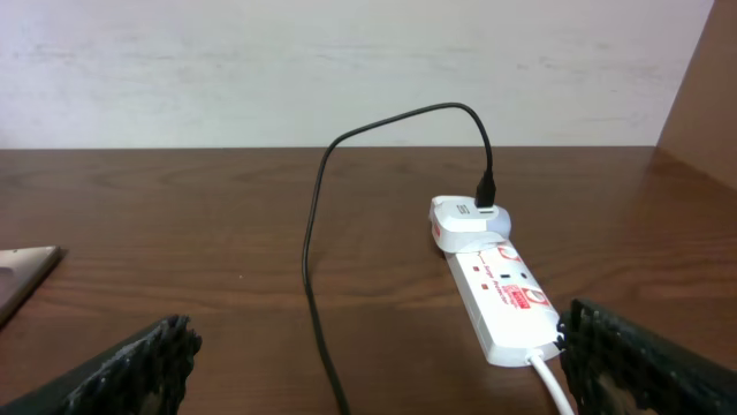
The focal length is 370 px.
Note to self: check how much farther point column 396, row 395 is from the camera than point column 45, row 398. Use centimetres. 19.1
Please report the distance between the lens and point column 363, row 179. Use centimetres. 51.7
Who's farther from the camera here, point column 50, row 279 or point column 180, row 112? point column 180, row 112
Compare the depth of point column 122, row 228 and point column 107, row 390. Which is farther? point column 122, row 228
